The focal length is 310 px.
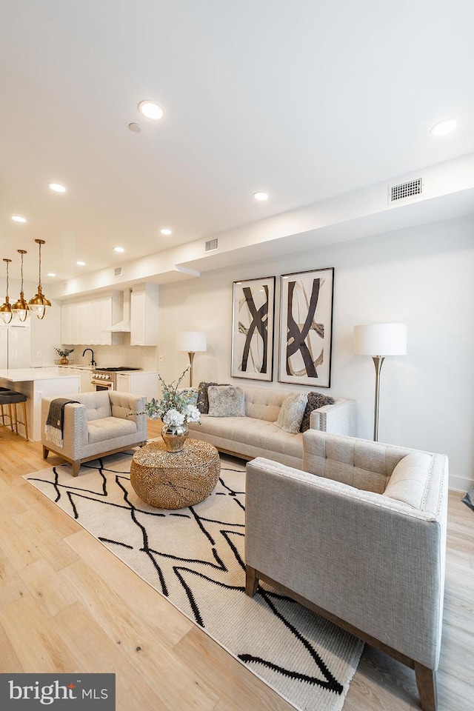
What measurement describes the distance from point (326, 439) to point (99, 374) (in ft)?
17.9

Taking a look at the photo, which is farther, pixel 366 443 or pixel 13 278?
pixel 13 278

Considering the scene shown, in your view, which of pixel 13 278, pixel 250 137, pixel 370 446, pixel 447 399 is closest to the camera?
pixel 370 446

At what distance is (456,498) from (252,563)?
2371 millimetres

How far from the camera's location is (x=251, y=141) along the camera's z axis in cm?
234

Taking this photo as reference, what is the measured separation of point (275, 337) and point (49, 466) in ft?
10.3

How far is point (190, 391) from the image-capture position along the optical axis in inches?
131

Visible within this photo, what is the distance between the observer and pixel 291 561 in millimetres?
1452

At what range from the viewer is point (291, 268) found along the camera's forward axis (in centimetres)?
418

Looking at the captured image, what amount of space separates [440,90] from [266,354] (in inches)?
122

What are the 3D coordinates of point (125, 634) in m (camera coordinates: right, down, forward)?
(-0.53, 1.32, 1.46)

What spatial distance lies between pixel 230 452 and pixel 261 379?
4.00ft

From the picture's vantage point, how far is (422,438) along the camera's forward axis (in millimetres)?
3221

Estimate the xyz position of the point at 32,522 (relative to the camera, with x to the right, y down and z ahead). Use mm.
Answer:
(-1564, 1276, 2365)

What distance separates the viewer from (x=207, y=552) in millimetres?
2064

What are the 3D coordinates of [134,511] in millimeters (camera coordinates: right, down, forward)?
(-846, 1286, 2555)

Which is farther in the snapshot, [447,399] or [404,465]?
[447,399]

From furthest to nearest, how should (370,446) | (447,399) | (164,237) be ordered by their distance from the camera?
(164,237)
(447,399)
(370,446)

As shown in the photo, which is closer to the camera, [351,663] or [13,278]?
[351,663]

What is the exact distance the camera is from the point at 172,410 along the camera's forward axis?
264 centimetres

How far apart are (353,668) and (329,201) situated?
3.50 metres

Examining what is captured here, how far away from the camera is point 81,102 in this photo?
1969 mm

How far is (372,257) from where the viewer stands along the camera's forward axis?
3.52m
